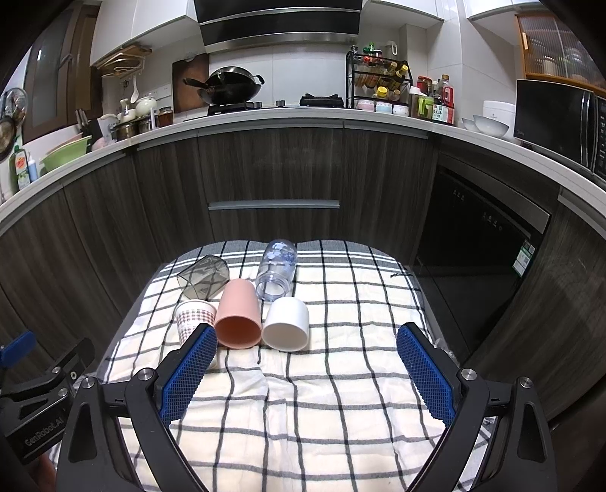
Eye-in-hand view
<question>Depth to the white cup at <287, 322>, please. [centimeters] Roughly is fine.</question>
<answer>about 31 cm</answer>
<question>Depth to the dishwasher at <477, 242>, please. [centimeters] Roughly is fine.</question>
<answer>about 60 cm</answer>
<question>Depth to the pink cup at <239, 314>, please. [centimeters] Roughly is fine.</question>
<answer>about 31 cm</answer>
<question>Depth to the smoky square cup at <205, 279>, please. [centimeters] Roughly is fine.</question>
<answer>about 44 cm</answer>
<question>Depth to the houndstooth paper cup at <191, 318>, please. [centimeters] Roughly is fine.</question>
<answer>about 31 cm</answer>
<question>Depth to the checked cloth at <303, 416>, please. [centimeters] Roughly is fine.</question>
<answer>about 26 cm</answer>
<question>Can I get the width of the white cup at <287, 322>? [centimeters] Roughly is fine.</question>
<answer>about 7 cm</answer>
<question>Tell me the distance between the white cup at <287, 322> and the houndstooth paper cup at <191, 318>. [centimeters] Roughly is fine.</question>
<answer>about 14 cm</answer>
